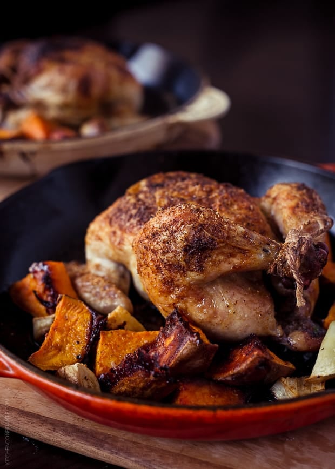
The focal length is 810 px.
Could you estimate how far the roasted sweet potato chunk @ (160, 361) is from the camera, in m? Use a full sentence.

Measured from the camera, the roasted sweet potato chunk @ (160, 361) is 0.514 metres away.

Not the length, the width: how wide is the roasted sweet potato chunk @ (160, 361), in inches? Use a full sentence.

To grasp the roasted sweet potato chunk @ (160, 361), the gripper must open about 1.6 inches.

